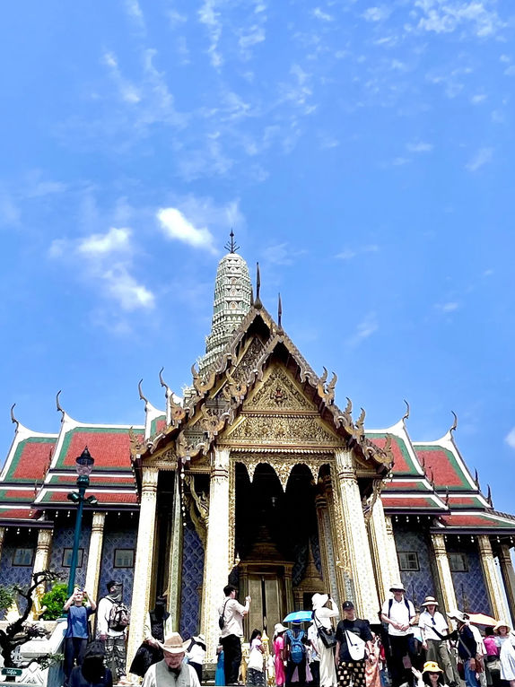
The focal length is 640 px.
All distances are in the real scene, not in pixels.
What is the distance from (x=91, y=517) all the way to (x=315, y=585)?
6589mm

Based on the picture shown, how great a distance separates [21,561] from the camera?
16.7m

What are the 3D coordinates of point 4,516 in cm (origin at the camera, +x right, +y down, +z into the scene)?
(-674, 461, 1684)

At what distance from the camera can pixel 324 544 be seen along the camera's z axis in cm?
1250

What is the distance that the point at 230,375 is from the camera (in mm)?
13407

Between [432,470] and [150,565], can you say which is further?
[432,470]

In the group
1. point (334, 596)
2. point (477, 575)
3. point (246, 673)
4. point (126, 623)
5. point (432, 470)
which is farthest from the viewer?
point (432, 470)

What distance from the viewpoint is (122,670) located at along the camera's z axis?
10635 mm

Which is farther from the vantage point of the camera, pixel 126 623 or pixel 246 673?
pixel 246 673

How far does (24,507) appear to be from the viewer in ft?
57.7

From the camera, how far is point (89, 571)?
51.7ft

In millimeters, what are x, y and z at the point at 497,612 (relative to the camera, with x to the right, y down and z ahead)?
(6259, 7023, 16602)

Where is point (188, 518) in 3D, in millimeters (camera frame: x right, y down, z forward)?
(-1524, 3905, 14093)

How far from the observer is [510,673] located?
812cm

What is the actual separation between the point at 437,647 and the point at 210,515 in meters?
4.75

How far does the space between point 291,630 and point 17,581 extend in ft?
32.4

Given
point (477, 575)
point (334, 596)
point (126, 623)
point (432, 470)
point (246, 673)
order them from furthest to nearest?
point (432, 470) → point (477, 575) → point (334, 596) → point (246, 673) → point (126, 623)

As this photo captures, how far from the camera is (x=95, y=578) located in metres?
15.7

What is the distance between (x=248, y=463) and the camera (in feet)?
37.9

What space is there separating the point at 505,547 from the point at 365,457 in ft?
30.7

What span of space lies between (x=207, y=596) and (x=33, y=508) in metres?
7.94

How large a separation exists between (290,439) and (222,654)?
3967mm

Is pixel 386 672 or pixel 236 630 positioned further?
pixel 386 672
